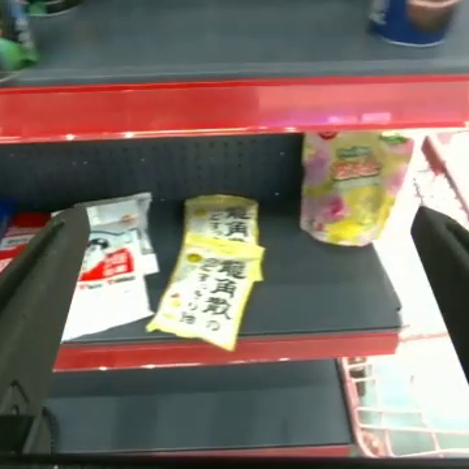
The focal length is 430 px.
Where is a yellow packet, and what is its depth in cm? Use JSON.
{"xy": [216, 272], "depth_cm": 68.5}
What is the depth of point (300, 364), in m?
1.015
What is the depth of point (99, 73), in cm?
32.3
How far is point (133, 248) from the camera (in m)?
0.694
